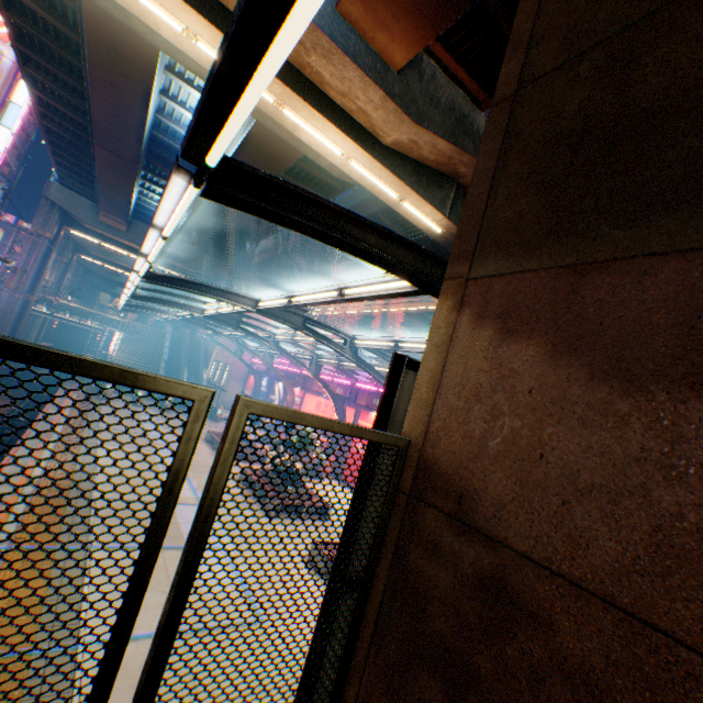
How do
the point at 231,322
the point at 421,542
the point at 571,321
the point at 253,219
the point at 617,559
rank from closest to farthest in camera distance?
the point at 617,559 → the point at 571,321 → the point at 421,542 → the point at 231,322 → the point at 253,219

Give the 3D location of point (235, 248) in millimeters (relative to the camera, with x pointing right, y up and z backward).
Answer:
(-11323, 10035, -34344)

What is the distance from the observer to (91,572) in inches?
289

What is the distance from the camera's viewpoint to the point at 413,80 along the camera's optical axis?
9.98 metres

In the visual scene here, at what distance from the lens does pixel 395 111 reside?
9.88 metres

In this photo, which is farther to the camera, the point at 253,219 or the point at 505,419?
the point at 253,219

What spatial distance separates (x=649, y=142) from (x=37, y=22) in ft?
72.8

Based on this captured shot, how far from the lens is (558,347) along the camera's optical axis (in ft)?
5.93

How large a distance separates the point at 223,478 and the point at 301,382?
26077 millimetres

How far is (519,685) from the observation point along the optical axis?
150cm

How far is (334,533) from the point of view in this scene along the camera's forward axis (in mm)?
13250

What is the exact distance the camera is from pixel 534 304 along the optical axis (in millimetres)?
1987

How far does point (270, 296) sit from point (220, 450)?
40.8 m

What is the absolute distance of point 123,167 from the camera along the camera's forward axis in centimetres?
2014

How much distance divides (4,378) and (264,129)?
3097 cm

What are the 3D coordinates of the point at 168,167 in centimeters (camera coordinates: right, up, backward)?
(-1127, 1134, -2166)

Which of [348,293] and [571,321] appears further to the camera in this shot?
[348,293]

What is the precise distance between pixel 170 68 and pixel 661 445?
62.2 feet

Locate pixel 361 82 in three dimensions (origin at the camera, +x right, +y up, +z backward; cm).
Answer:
(28, 712, -931)

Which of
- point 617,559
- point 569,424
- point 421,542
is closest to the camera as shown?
point 617,559

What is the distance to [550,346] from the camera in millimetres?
1841

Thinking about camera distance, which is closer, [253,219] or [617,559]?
[617,559]

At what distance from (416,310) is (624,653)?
29749 millimetres
